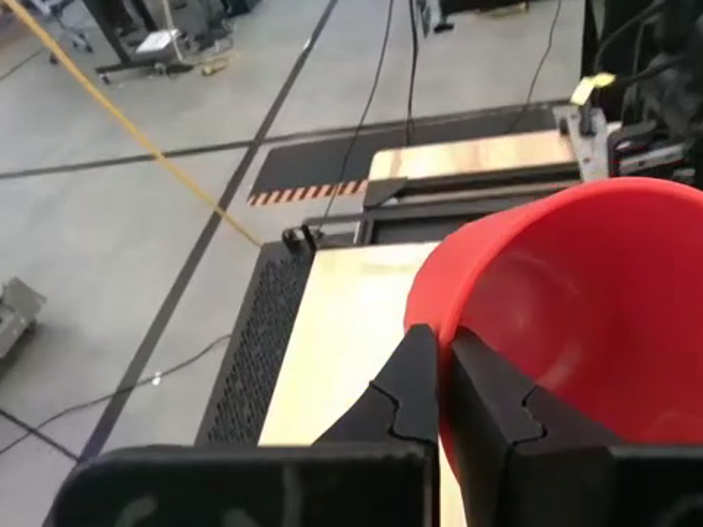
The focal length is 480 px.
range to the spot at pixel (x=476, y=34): 296 cm
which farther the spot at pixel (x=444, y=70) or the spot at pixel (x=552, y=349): the spot at pixel (x=444, y=70)
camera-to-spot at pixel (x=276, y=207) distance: 224 cm
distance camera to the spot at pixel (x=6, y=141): 382 cm
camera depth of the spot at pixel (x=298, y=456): 4 cm
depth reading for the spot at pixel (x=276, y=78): 333 cm
